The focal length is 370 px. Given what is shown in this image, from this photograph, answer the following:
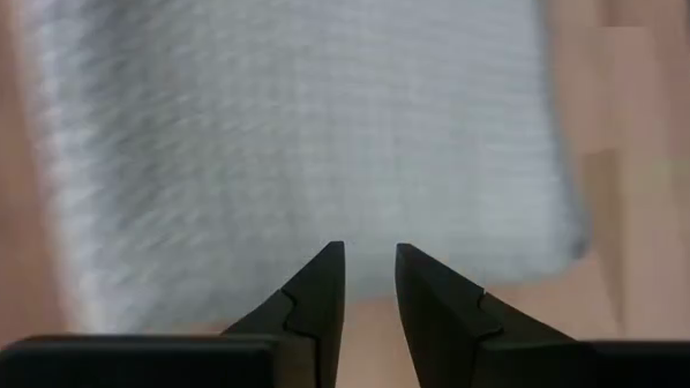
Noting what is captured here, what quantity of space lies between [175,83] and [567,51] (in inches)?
7.81

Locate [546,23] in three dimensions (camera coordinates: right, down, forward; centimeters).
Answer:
(10.6, -9.0, 19.8)

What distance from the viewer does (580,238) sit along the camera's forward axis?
198mm

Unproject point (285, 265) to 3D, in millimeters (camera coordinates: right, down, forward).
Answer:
(-21, 25, 132)

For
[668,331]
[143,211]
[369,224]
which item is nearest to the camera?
[143,211]

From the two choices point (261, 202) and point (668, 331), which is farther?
point (668, 331)

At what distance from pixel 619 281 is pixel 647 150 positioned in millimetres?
83

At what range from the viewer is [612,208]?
0.689 feet

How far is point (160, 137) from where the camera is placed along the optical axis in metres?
0.118

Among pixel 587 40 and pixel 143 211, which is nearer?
pixel 143 211

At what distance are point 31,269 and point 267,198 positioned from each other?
7.0cm

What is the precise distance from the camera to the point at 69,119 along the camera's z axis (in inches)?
4.26

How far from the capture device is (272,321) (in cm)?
6.2

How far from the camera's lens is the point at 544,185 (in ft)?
0.614

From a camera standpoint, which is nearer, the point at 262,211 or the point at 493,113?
the point at 262,211

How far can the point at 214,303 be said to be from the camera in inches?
4.77

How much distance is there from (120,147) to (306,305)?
84mm

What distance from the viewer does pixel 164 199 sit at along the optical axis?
0.384ft

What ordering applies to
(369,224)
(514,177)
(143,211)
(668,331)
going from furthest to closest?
1. (668,331)
2. (514,177)
3. (369,224)
4. (143,211)

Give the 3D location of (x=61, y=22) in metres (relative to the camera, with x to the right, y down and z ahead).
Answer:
(-0.084, -0.051, 0.109)

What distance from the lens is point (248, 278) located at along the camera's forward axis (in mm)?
126

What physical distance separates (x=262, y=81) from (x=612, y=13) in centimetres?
21.7
